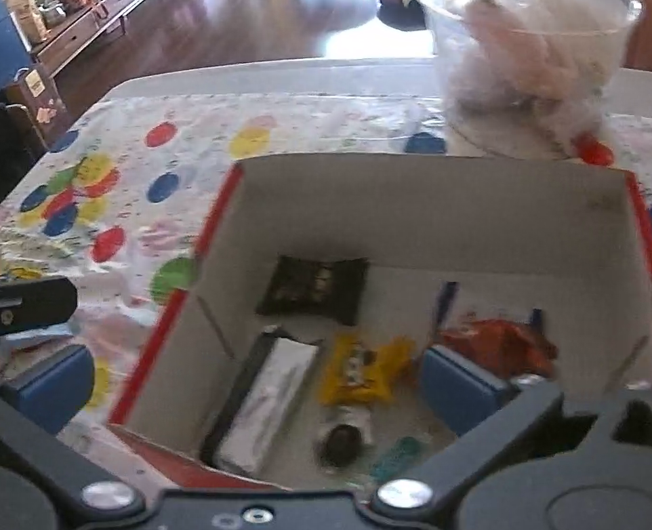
Input: camera to the black packet at (x=315, y=288) distance pls
Options: 74.3 centimetres | 153.2 centimetres | 36.0 centimetres
Output: 36.0 centimetres
Input: Camera distance of the red-edged cardboard box at (x=434, y=205)?
Options: 23.7 centimetres | 49.7 centimetres | 16.4 centimetres | 34.4 centimetres
Output: 34.4 centimetres
Input: Which is closer: the surface at (x=280, y=79), the surface at (x=430, y=337)?
Options: the surface at (x=280, y=79) | the surface at (x=430, y=337)
Output: the surface at (x=430, y=337)
Input: Quick one: depth of the surface at (x=186, y=107)?
Options: 130.3 centimetres | 271.1 centimetres | 62.6 centimetres
Output: 62.6 centimetres
Input: Judging by depth only, is the surface at (x=159, y=512) nearer to the viewer than the surface at (x=251, y=426)?
Options: No | Yes
Output: Yes
Input: i need the depth for the surface at (x=87, y=431)
Options: 71.6 centimetres | 151.7 centimetres | 33.8 centimetres
Output: 33.8 centimetres
Input: Distance of the surface at (x=278, y=429) from camera < 60 centimetres?
Options: No | Yes
Output: Yes
Input: dist the surface at (x=159, y=512) to the red-edged cardboard box at (x=434, y=205)?
Options: 10.5 centimetres | 6.1 centimetres | 18.1 centimetres | 31.3 centimetres
Output: 31.3 centimetres
